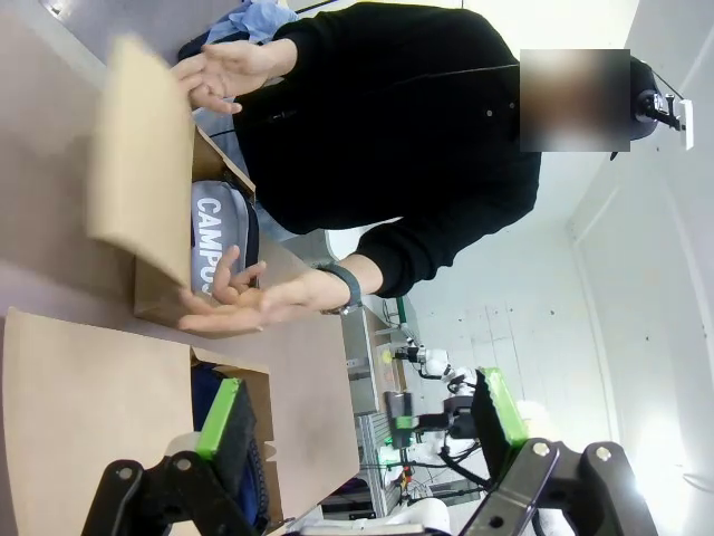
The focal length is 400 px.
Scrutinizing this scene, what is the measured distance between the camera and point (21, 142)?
28.0cm

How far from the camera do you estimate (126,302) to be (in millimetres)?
410

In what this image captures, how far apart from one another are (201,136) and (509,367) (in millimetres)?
3293

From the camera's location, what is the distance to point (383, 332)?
220.5 cm

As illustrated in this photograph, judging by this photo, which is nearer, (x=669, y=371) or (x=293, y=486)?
(x=293, y=486)

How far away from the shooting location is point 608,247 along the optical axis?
2.96m

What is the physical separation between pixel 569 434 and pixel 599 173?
7.310ft

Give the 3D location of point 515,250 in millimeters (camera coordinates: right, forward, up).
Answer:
(1495, 3609, 219)

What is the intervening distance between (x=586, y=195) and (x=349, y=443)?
321.3 cm

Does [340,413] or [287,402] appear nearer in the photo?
[287,402]

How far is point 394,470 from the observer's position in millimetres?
2021

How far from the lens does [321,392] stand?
96.7 cm

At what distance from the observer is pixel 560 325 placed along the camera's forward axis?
328.0cm

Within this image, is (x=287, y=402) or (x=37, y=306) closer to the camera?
(x=37, y=306)

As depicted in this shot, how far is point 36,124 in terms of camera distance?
11.78 inches

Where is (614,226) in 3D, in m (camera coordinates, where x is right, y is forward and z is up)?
(2.105, 2.839, 0.392)

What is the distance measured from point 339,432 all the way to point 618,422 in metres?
3.02
